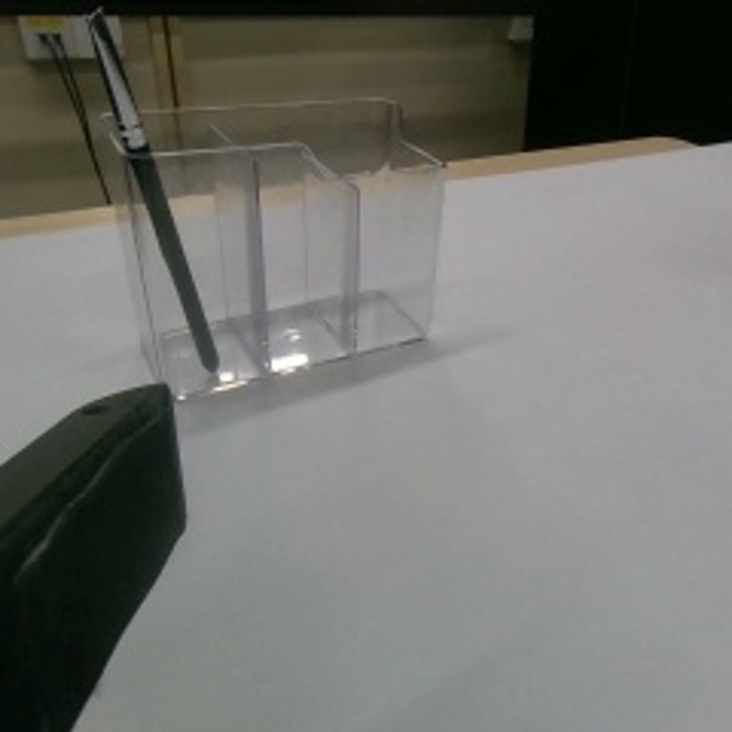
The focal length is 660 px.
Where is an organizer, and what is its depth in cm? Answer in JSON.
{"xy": [303, 190], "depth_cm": 24.9}
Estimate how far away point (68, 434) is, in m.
0.075
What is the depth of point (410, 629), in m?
0.193
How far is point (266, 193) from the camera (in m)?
0.243
